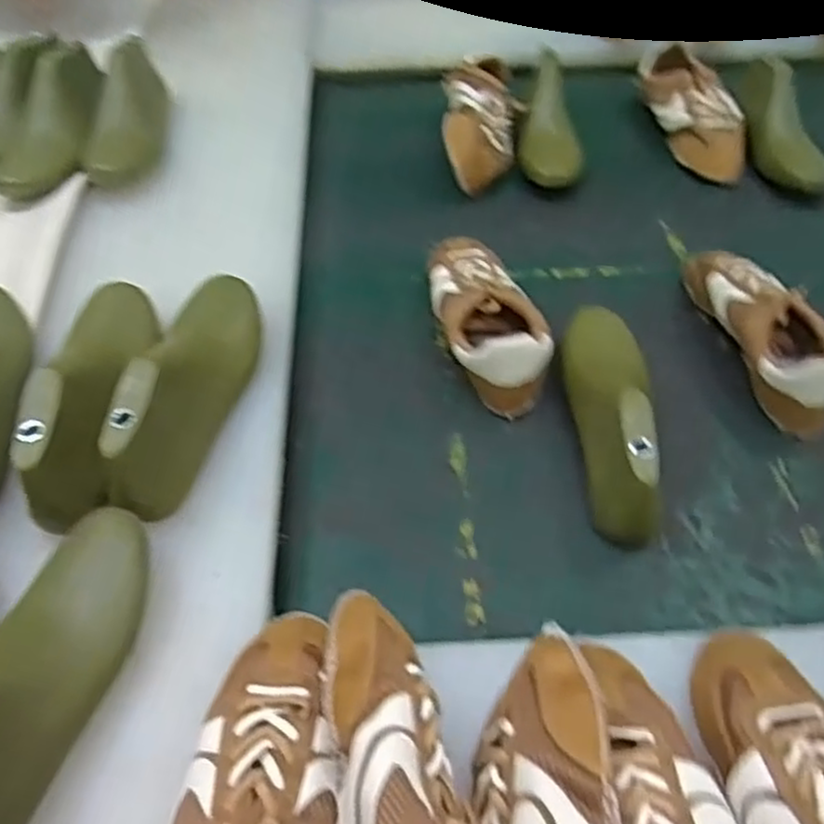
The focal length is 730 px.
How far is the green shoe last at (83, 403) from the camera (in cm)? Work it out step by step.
Edges: (121, 282), (40, 526)
Physical span across the line of sight: about 20.0 cm
Apparent span = sqrt((121 - 40)^2 + (526 - 282)^2) = 257 px
Depth = focal length * physical span / apparent span = 730 * 20.0 / 257 = 56.8 cm
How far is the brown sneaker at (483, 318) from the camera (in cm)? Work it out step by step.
Edges: (438, 244), (536, 402)
Physical span across the line of sight: about 17.7 cm
Apparent span = sqrt((536 - 438)^2 + (402 - 244)^2) = 186 px
Depth = focal length * physical span / apparent span = 730 * 17.7 / 186 = 69.5 cm
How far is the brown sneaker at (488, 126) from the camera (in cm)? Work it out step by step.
Edges: (481, 56), (479, 193)
Physical span across the line of sight: about 16.8 cm
Apparent span = sqrt((481 - 479)^2 + (193 - 56)^2) = 137 px
Depth = focal length * physical span / apparent span = 730 * 16.8 / 137 = 89.5 cm
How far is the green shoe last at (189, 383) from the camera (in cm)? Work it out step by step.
Edges: (239, 279), (116, 506)
Physical span across the line of sight: about 20.3 cm
Apparent span = sqrt((239 - 116)^2 + (506 - 279)^2) = 258 px
Depth = focal length * physical span / apparent span = 730 * 20.3 / 258 = 57.4 cm
